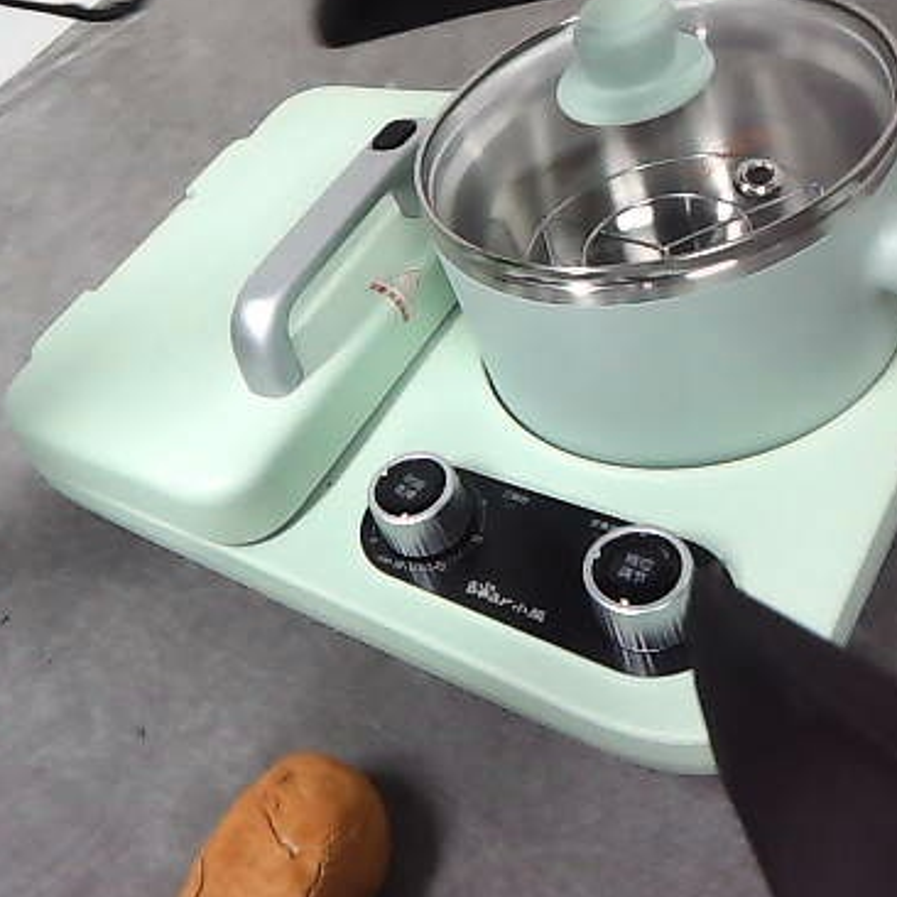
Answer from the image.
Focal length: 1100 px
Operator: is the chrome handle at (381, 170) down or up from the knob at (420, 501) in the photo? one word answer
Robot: Up.
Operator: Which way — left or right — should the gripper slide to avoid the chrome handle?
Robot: Left.
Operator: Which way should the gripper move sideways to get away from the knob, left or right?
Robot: Left.
